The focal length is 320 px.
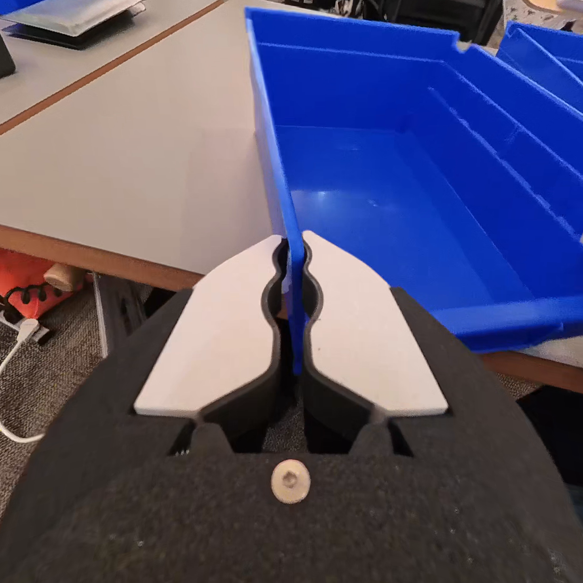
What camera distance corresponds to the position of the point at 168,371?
0.073 meters

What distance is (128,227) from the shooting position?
23.4cm

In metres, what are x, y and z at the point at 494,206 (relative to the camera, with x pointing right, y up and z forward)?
(0.169, 0.072, 0.257)

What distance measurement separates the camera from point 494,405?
0.217ft

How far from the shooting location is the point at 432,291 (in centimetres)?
22.6

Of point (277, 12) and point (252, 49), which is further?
point (277, 12)

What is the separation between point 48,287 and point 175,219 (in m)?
0.861

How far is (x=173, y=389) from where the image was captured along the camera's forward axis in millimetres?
69

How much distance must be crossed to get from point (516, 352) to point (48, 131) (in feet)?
1.389

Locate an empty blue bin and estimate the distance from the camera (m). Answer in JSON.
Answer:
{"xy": [388, 209], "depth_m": 0.273}

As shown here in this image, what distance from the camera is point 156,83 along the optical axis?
36.9cm

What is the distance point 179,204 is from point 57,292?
857 millimetres

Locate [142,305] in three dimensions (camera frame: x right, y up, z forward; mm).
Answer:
(-232, -17, 505)

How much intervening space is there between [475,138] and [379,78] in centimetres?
11.7

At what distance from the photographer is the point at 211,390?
6.9 cm

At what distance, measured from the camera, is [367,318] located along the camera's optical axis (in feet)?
0.281

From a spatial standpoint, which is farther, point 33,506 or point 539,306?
point 539,306

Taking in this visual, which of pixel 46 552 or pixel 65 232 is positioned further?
pixel 65 232
